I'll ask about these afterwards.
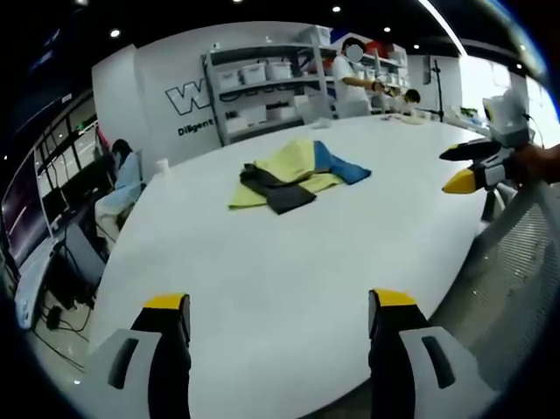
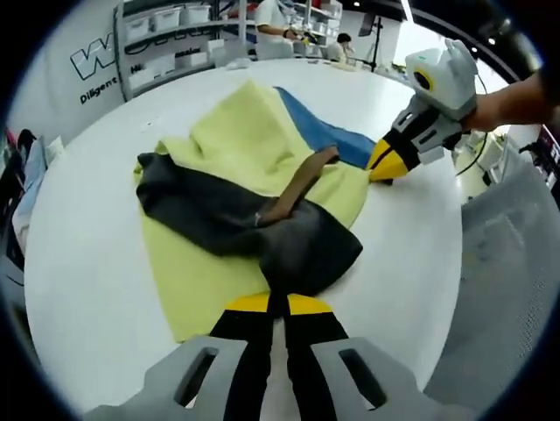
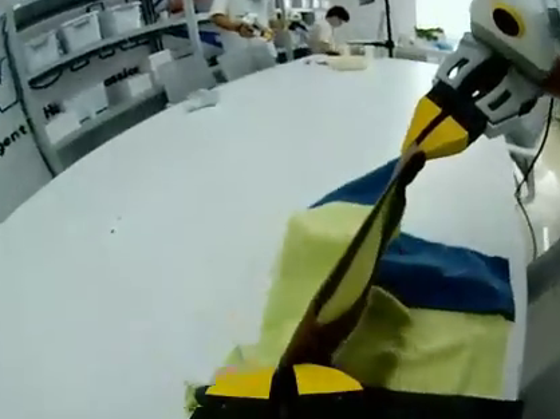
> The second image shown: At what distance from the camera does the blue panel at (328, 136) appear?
23.4 cm.
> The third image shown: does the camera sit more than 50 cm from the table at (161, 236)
No.
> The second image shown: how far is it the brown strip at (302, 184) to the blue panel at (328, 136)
10.8 cm.
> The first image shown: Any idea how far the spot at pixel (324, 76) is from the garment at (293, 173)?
251.0 cm.
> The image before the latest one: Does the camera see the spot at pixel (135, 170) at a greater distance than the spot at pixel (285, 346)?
Yes.
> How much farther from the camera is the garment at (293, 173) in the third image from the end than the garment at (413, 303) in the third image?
21.5 cm.
